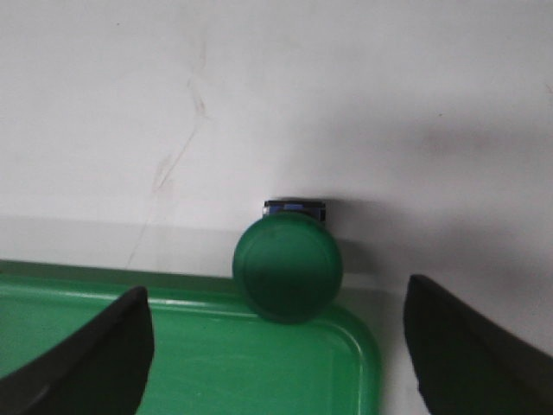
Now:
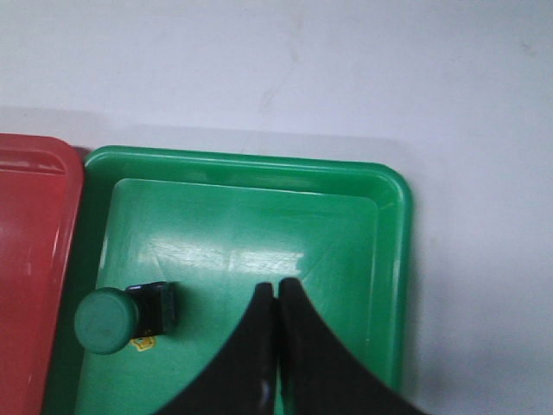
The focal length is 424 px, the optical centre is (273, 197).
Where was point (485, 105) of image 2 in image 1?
[487, 187]
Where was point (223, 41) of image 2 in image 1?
[87, 79]
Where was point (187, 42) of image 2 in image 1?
[32, 81]
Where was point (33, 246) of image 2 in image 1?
out of view
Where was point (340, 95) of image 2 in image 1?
[273, 170]
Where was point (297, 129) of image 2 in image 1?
[211, 223]
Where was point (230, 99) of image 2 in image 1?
[107, 176]
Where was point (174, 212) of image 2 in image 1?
[41, 347]
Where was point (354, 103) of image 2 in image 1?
[293, 183]
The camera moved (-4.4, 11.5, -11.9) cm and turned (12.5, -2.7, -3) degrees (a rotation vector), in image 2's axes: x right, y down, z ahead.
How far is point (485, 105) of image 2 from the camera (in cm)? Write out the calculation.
In image 1: (487, 187)
Lens distortion: small
With the camera's turn undone = (487, 187) rotated by (-12.5, 2.7, 3) degrees = (516, 294)
Parallax in y = 294 - 105 = 189 px
Pixels from centre = 294 - 197 = 97 px
Depth = (focal length * move down - pixels from centre * move ahead) / parallax = (424 * 11.5 - 97 * (-11.9)) / 189 = (4876 - (-1154.3)) / 189 = 6030.3 / 189 = 31.9 cm
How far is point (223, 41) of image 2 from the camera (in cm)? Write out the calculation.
In image 1: (87, 79)
Lens distortion: small
With the camera's turn undone = (87, 79) rotated by (-12.5, 2.7, 3) degrees = (120, 167)
Parallax in y = 167 - 41 = 126 px
Pixels from centre = 167 - 197 = -30 px
Depth = (focal length * move down - pixels from centre * move ahead) / parallax = (424 * 11.5 - (-30) * (-11.9)) / 126 = (4876 - 357) / 126 = 4519 / 126 = 35.9 cm
